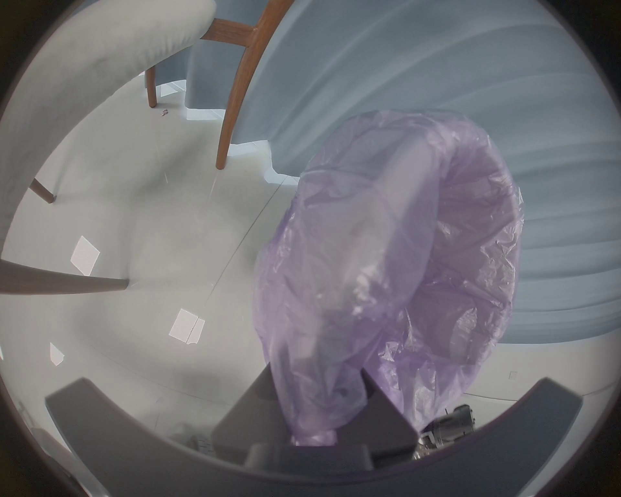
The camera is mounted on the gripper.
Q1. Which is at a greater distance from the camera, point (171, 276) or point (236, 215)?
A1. point (236, 215)

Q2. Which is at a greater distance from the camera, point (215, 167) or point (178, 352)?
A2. point (215, 167)

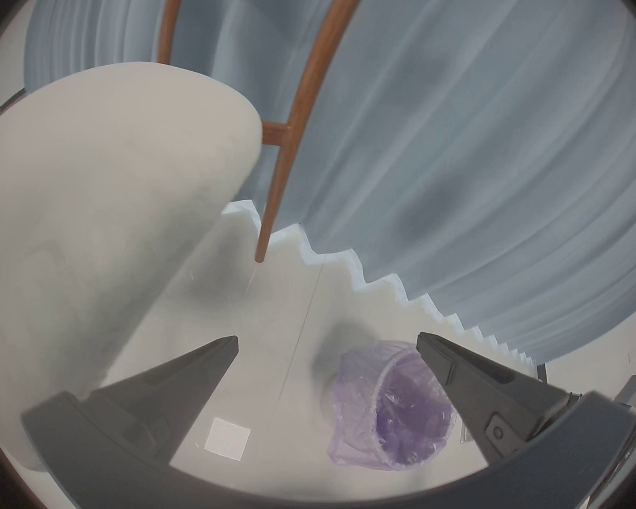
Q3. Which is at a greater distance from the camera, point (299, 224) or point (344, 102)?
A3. point (299, 224)

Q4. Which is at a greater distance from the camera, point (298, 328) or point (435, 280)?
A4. point (435, 280)

